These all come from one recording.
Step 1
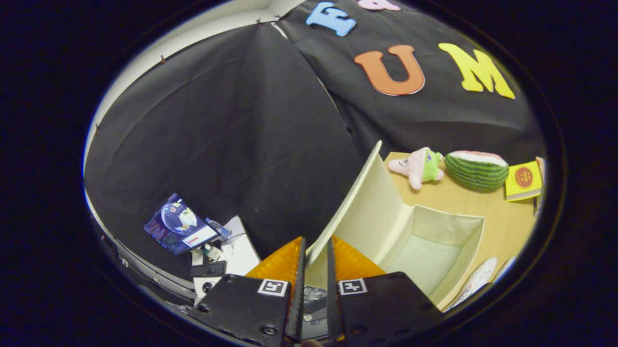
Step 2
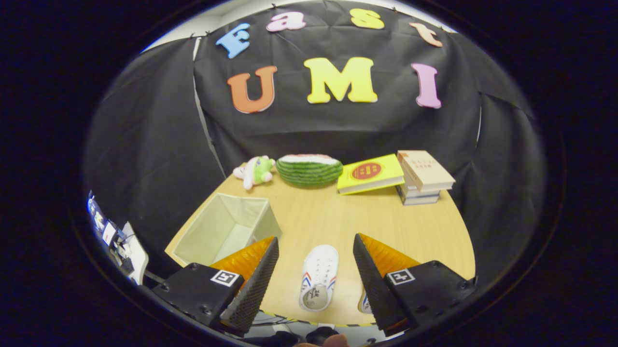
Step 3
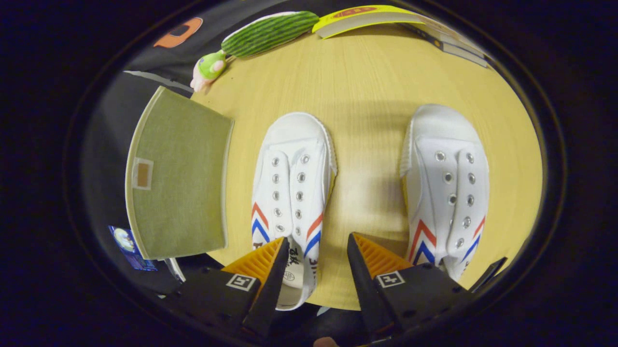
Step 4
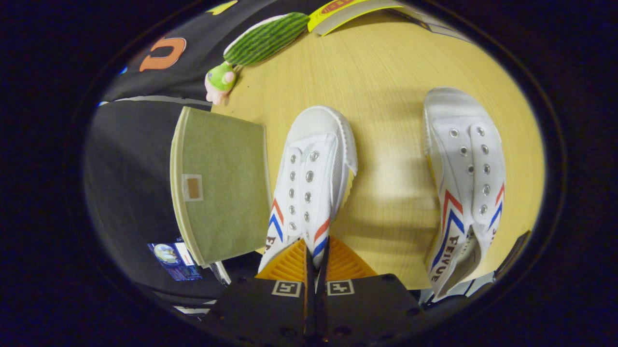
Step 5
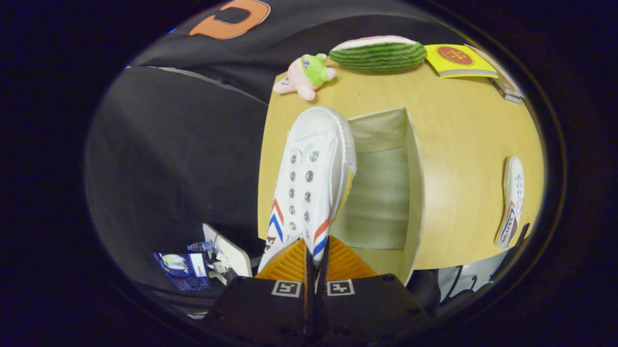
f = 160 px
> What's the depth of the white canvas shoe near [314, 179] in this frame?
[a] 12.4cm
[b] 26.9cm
a
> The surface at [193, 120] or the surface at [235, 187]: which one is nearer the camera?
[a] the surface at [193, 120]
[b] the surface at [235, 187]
a
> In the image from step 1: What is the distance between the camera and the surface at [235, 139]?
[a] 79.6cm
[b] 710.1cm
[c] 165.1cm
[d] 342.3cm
a
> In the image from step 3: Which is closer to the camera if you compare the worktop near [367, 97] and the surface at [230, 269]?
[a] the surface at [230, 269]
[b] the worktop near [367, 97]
a
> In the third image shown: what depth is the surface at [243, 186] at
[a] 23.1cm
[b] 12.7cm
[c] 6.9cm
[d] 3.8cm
a
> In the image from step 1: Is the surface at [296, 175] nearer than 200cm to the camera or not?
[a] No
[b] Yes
b
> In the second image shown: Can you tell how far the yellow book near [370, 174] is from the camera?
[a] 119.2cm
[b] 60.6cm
b
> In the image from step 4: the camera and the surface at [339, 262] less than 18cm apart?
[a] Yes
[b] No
a
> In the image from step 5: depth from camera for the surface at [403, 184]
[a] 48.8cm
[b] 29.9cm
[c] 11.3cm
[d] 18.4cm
b
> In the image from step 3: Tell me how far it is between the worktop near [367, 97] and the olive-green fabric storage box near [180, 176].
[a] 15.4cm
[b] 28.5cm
b
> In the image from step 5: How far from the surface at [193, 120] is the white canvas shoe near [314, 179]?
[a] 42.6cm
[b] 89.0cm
b
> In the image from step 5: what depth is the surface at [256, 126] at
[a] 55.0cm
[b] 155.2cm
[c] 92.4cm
c
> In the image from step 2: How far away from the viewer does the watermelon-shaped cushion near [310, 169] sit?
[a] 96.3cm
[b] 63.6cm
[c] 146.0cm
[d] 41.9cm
b
